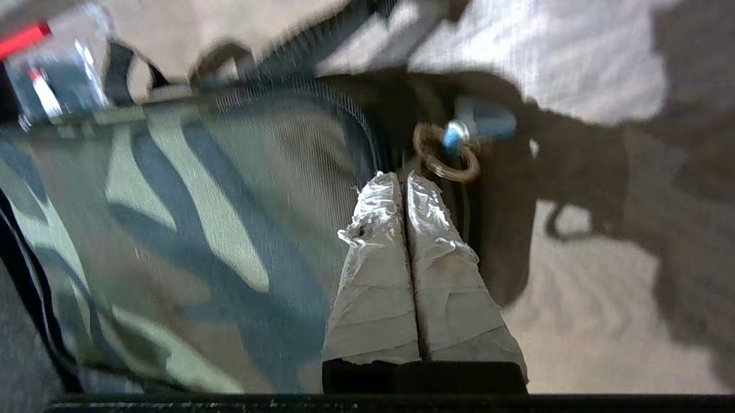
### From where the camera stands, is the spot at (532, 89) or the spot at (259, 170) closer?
spot at (259, 170)

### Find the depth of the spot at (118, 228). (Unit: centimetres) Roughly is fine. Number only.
20

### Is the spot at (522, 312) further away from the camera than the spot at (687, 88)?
Yes.

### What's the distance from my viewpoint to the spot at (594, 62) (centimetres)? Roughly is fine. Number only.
22

